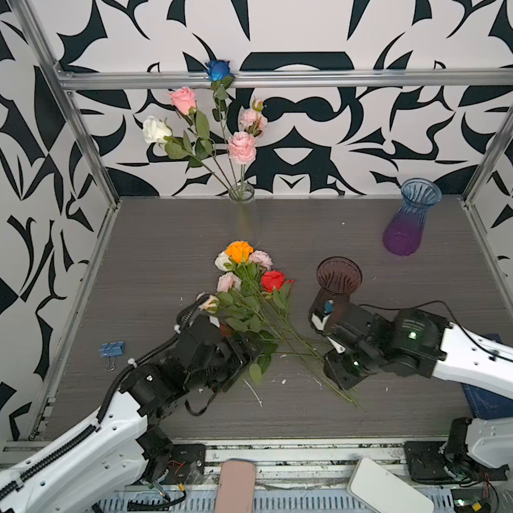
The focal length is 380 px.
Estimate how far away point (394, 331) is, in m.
0.52
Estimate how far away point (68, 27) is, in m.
0.88
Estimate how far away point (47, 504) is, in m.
0.46
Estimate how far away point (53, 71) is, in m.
0.93
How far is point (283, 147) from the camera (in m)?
1.13
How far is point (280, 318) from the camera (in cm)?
94.7
